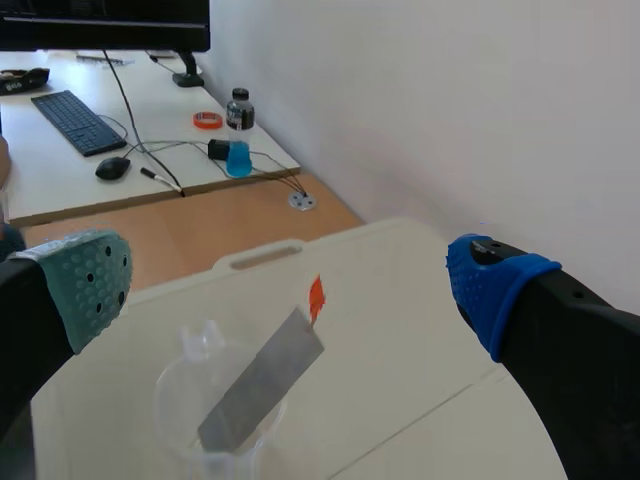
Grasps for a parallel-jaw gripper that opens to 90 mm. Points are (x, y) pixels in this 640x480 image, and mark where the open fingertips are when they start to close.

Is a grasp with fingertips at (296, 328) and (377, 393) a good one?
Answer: No

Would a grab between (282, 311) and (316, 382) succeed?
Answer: Yes

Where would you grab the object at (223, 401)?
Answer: [[252, 338], [337, 355]]

